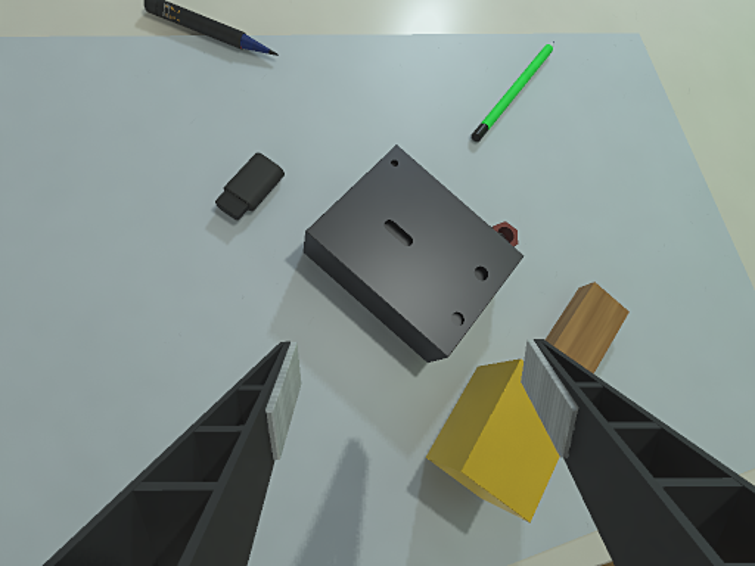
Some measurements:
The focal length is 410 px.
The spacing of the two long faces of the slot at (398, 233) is 8 mm.
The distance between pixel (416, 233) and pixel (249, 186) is 110 mm.
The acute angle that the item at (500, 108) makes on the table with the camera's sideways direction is 53 degrees.
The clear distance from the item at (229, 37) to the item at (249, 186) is 85 mm.
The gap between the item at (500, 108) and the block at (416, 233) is 75 mm.
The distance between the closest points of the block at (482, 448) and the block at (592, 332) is 24 mm.
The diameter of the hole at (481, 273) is 9 mm.
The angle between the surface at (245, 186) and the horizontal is 0 degrees.
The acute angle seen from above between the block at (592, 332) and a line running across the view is 50 degrees.
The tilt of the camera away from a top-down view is 20 degrees.
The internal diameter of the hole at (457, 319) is 8 mm.
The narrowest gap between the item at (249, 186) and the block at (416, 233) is 41 mm.
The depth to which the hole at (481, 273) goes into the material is 6 mm.
